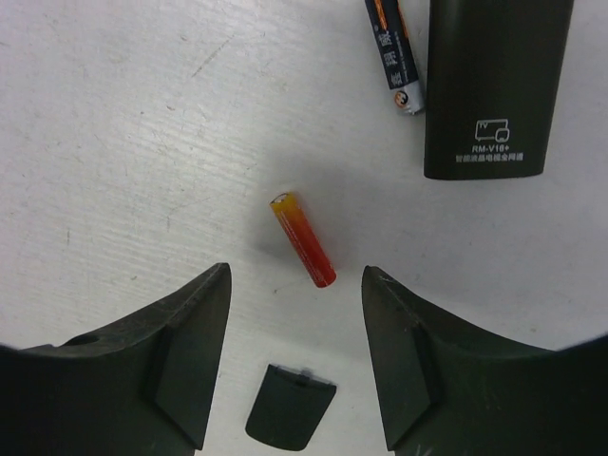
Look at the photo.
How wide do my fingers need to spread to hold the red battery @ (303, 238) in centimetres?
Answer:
1.0
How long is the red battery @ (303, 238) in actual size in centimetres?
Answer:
4.4
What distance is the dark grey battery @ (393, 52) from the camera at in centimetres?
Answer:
11.8
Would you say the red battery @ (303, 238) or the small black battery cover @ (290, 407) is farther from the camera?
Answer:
small black battery cover
